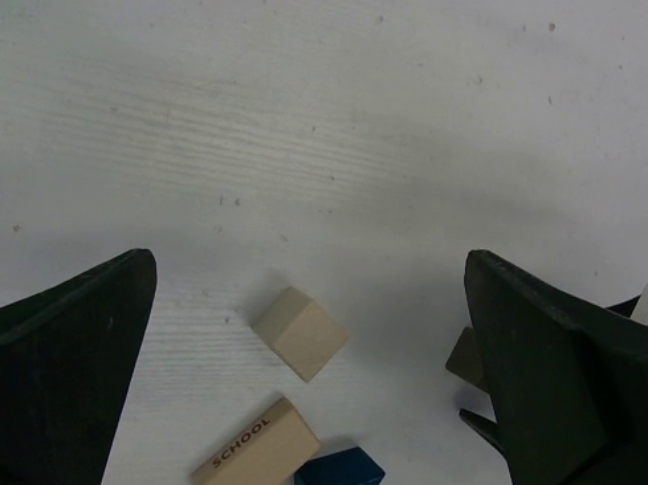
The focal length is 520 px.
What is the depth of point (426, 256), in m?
0.304
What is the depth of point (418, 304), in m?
0.303
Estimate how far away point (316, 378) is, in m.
0.278
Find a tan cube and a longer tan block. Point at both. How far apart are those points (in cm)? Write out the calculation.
Tan cube: at (296, 326), depth ~ 24.1 cm
Longer tan block: at (249, 468), depth ~ 25.0 cm
Difference in the image plane ~ 7.6 cm
Depth difference = 25.0 - 24.1 = 0.9 cm
Total distance = sqrt(difference in the image plane**2 + depth difference**2) = sqrt(7.6**2 + 0.9**2) = 7.7 cm
